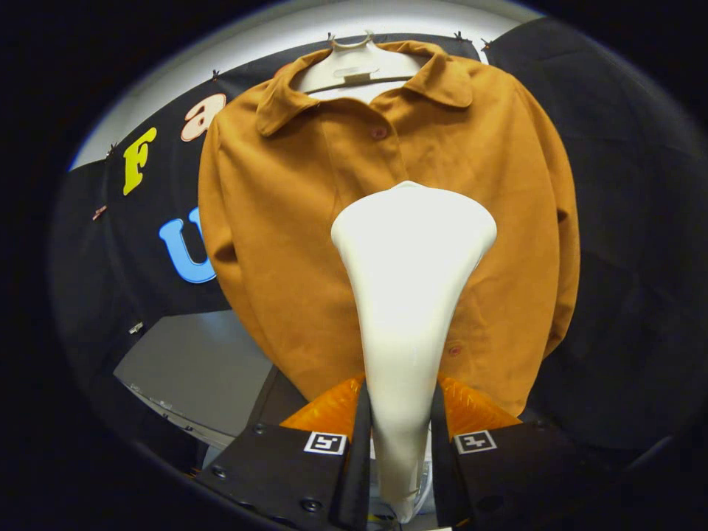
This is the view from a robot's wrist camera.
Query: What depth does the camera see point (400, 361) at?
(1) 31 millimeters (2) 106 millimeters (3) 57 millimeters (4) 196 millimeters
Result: 2
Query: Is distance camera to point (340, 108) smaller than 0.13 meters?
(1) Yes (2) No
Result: 2
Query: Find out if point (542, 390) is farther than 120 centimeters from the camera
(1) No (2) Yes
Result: 1
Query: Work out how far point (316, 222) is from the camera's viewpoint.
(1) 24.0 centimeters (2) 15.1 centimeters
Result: 1
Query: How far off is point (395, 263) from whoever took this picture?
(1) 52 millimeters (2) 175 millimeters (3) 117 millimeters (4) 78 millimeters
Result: 3
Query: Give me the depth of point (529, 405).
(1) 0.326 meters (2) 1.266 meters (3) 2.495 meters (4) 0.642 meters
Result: 4
